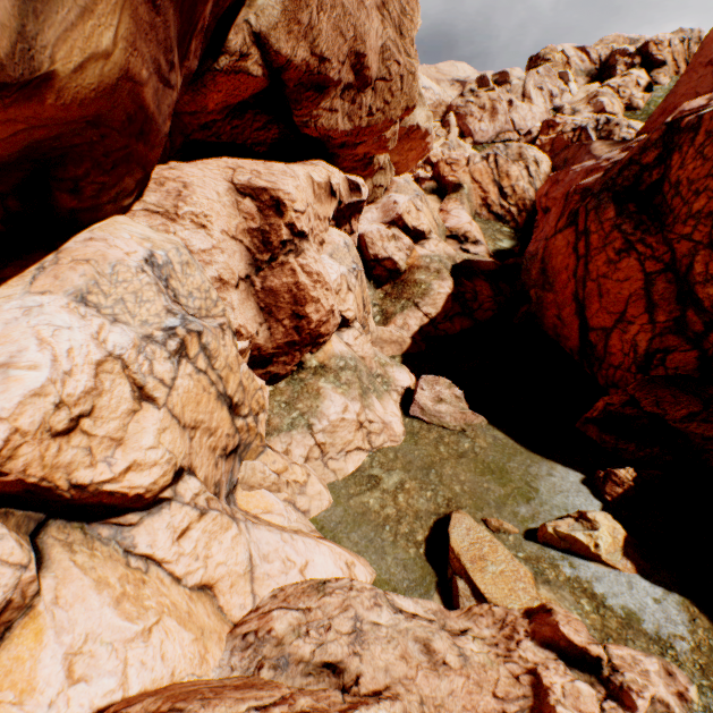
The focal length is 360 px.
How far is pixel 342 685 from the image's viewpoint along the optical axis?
6.55 m

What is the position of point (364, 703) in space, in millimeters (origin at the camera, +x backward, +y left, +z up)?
(-4901, -108, -4696)

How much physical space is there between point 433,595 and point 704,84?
46.2 meters

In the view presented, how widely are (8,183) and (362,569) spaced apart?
11874 millimetres

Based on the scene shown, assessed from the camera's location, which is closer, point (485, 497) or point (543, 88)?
point (485, 497)

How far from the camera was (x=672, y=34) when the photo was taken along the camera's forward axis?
54705 mm

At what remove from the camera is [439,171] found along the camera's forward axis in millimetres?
40087

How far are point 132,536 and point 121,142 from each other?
26.3 ft

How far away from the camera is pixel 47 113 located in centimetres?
533

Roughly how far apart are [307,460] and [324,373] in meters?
3.68

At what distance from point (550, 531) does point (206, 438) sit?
34.0ft

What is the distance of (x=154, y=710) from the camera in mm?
4133

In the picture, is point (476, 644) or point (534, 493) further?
point (534, 493)

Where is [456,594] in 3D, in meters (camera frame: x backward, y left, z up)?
(-9.92, -2.74, -6.53)

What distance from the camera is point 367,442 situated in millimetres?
15546

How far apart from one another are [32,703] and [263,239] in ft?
39.1

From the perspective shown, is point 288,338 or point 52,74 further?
point 288,338

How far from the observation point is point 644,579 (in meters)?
10.1

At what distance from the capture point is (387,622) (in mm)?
7538

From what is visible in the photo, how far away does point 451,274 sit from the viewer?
26.2m

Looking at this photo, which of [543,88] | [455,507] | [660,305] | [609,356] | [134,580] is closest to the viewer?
[134,580]

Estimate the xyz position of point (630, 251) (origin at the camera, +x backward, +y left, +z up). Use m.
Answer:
(-15.12, -11.47, 4.40)

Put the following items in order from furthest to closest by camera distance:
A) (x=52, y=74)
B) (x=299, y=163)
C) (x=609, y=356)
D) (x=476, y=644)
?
(x=299, y=163)
(x=609, y=356)
(x=476, y=644)
(x=52, y=74)
